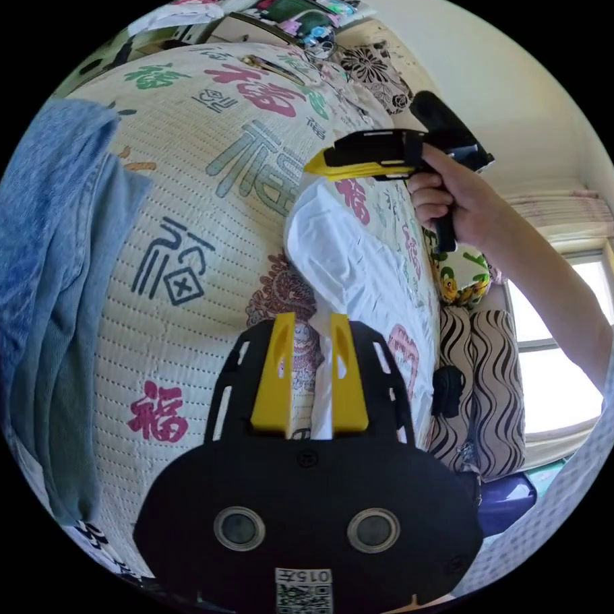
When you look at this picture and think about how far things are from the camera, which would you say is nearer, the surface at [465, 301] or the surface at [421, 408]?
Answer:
the surface at [421, 408]
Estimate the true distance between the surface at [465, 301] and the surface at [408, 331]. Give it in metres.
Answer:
about 1.300 metres
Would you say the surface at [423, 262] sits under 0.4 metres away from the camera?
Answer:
no
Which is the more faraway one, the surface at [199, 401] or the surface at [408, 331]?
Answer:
the surface at [408, 331]
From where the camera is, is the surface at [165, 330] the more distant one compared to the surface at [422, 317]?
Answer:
no
